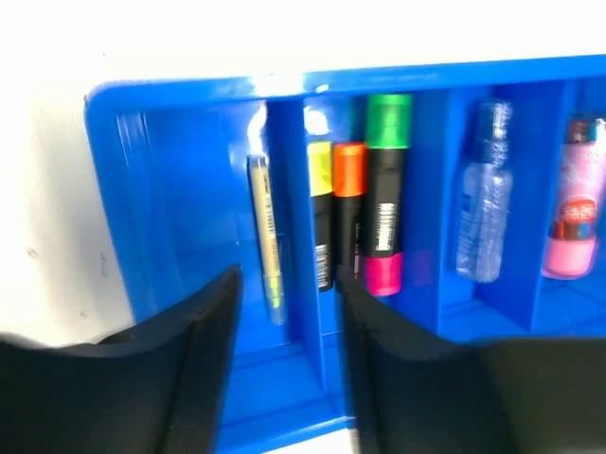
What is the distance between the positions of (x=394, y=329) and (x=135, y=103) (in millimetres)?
125

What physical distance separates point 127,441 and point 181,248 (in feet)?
0.618

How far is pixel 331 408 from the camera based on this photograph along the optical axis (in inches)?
8.86

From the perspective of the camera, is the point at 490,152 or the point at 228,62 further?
the point at 490,152

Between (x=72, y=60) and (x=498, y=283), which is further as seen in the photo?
(x=498, y=283)

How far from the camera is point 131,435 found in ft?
0.207

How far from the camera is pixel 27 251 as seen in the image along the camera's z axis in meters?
0.221

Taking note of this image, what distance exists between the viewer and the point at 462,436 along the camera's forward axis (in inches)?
1.67

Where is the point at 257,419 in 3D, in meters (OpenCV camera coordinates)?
(-0.028, 0.113, 0.222)

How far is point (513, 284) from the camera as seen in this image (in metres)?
0.281

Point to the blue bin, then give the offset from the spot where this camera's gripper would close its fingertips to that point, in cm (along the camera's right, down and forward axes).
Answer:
[188,94], offset (-3.9, -7.1, -0.4)

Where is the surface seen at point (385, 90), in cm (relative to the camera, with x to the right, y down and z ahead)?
(3.7, -6.4, 16.6)

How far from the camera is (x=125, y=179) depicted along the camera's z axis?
0.149 meters

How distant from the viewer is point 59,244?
0.224 m

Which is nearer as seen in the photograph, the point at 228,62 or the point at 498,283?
the point at 228,62

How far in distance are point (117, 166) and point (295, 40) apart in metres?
0.140

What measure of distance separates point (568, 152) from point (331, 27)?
18.9 cm

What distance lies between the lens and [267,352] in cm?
28.0
